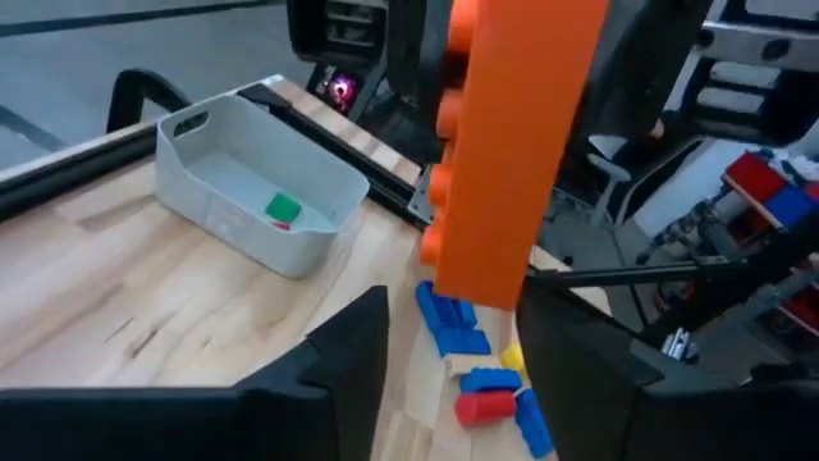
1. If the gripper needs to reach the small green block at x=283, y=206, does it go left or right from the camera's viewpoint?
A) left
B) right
A
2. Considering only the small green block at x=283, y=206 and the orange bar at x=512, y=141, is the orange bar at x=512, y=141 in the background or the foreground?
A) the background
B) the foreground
B
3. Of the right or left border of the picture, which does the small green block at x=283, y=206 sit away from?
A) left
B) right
B
